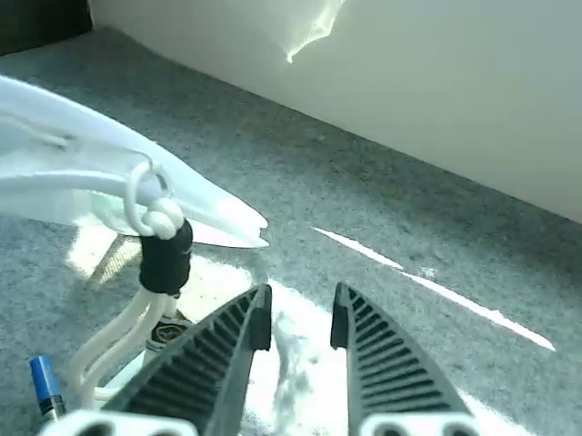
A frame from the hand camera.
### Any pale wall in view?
Yes.

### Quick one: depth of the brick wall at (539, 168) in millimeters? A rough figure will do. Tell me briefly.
I can't tell, because I don't see any brick wall.

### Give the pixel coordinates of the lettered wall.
I can't tell, because I don't see any lettered wall.

